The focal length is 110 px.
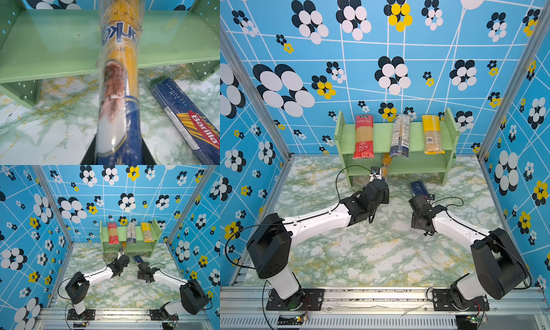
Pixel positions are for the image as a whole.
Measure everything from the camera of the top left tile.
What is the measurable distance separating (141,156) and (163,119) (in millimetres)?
254

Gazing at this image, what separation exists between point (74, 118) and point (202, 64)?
16.20 inches

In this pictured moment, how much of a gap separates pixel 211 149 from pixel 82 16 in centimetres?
40.2

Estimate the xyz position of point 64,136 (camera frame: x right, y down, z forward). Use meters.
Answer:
(-0.100, 0.110, 0.258)

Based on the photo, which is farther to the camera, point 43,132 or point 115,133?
point 43,132

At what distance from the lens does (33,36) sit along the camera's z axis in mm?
229

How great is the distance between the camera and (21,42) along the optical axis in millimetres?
219

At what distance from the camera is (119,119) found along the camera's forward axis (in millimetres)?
64

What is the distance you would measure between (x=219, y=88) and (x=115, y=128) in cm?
45.1

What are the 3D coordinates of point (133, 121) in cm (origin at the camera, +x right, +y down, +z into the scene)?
(1.4, 2.2, 6.5)

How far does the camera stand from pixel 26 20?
0.252 m

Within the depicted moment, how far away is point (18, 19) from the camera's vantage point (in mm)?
251

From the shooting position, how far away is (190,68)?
36.7 cm

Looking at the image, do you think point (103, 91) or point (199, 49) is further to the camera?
point (199, 49)

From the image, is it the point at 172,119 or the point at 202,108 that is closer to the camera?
the point at 172,119

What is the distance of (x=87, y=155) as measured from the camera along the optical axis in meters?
0.070

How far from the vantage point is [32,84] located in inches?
10.95
